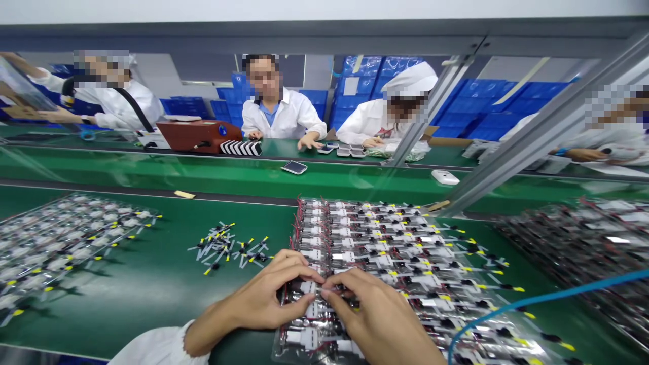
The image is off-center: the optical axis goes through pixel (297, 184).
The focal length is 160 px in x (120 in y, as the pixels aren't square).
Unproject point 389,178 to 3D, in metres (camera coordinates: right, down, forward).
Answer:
(0.435, -0.040, 0.756)

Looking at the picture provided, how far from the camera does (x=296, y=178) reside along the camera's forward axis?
24.16 inches

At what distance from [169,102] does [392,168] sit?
468.2 cm

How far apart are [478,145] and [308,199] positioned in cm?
100.2

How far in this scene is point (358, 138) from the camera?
2.919ft

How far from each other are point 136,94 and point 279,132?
0.854 metres

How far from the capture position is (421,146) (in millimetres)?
773

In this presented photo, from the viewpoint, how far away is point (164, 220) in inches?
15.96

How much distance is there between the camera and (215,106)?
3.352 meters

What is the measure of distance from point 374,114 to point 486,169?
80.5cm

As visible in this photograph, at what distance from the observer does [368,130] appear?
1.002 m

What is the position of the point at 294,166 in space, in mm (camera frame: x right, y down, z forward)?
(-11, -94, 628)

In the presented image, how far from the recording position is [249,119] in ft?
3.675

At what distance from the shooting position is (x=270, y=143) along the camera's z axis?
1.193 meters

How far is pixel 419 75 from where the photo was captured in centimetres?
63.7

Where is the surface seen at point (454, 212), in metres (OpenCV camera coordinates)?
(0.410, 0.093, 0.416)

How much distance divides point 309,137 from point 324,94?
2842mm
